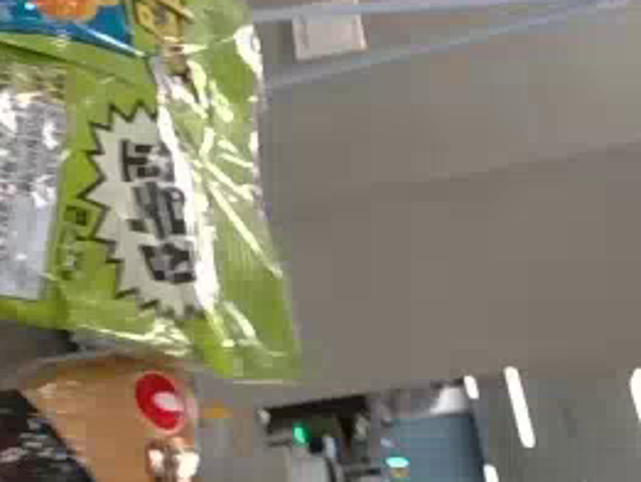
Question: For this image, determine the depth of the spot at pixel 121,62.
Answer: about 242 millimeters

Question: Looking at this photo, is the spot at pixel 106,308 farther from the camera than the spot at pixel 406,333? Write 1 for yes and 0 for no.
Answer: 0

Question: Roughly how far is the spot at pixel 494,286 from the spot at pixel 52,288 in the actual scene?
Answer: about 1555 millimeters

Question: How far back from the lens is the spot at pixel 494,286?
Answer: about 1716 millimeters

